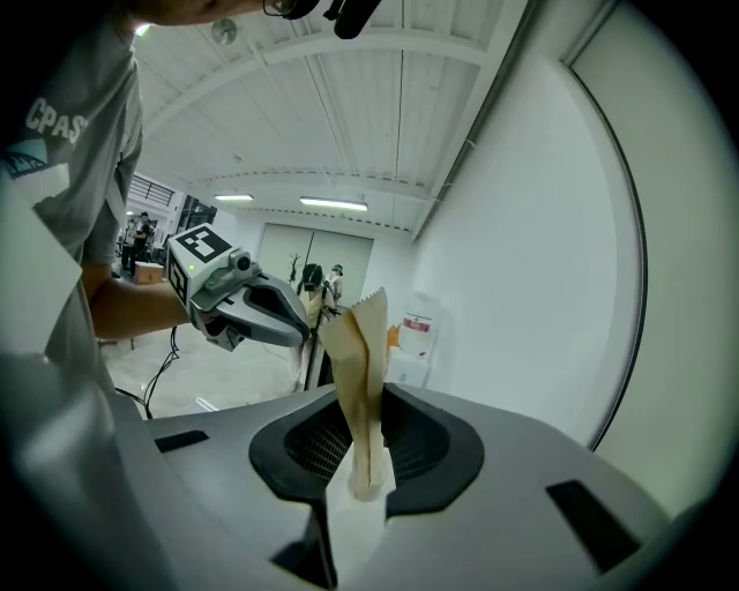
Q: In the actual world, point (228, 174) is how far from point (463, 174)? Answer in centimetres. Answer in a sentence.
A: In the real scene, point (228, 174) and point (463, 174) are separated by 400 centimetres, point to point.
Q: What's the range from the camera to point (462, 176)? Answer in centimetres. Tell me briefly.
A: Measured from the camera, point (462, 176) is 141 centimetres away.
Q: How far is point (266, 337) located from point (443, 251)? Answer in centimetres. Answer in a sentence.
A: In the real scene, point (266, 337) and point (443, 251) are separated by 180 centimetres, point to point.
Q: How far away does point (325, 245) sit from the point where this was shot? Answer in centimetres. Tell me briefly.
A: The depth at point (325, 245) is 431 centimetres.
Q: Find the distance between point (462, 176) and point (325, 245). Answer in centimetres. Answer in a sentence.
A: A straight line from point (462, 176) to point (325, 245) would be 357 centimetres long.
Q: Which one's further back, point (228, 174) or point (463, 174)? Answer in a sentence.
A: Checking point (228, 174) against point (463, 174), the farther from the camera turns out to be point (228, 174).
Q: How much extra distance from the camera does point (407, 260) have compared with point (443, 251)? Answer in centimetres. Answer in a sentence.
A: Taking point (443, 251) as the reference, point (407, 260) is farther away by 233 centimetres.
Q: Point (266, 337) is how far from the camera? Answer in centimetres. Answer in a sentence.
A: From the viewpoint of this photo, point (266, 337) is 17 centimetres away.
